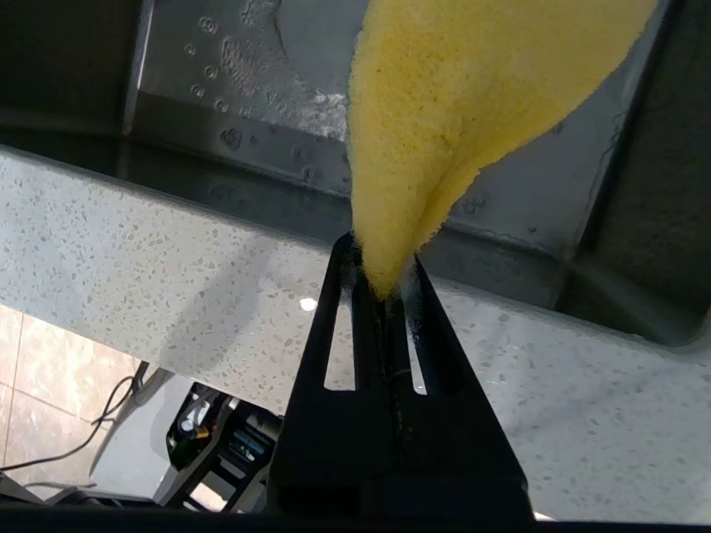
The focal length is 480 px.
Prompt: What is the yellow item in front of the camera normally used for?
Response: Wiping and cleaning surfaces or dishes.

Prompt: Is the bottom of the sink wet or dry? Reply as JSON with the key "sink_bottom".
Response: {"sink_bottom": "wet"}

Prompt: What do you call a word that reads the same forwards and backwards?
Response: A word that reads the same in both directions is called a palindrome.

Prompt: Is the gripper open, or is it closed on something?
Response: The gripper is closed, pinching something soft between its fingertips.

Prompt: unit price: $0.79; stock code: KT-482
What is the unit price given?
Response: The unit price is $0.79.

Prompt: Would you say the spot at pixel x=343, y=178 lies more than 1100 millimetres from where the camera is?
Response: no

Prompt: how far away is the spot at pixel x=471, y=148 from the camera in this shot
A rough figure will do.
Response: ~97 millimetres

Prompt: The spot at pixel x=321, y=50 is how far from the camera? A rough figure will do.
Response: ~454 millimetres

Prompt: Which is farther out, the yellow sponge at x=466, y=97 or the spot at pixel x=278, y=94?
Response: the spot at pixel x=278, y=94

